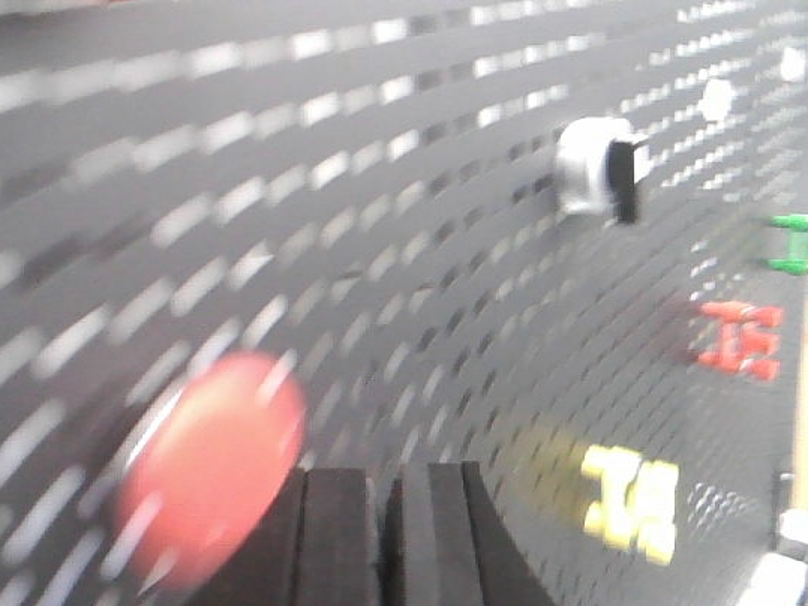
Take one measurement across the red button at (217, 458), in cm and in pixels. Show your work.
True span ~ 6.1 cm
Edges: (138, 572), (285, 362)
Apparent span = sqrt((285 - 138)**2 + (572 - 362)**2) = 256 px
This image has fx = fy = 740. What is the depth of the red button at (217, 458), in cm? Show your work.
Depth = focal length * true span / apparent span = 740 * 6.1 / 256 = 17.6 cm
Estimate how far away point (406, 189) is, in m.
0.224
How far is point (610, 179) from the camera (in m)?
0.280
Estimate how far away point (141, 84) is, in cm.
15.2
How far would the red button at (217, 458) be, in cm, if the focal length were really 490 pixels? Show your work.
Depth = focal length * true span / apparent span = 490 * 6.1 / 256 = 11.7 cm
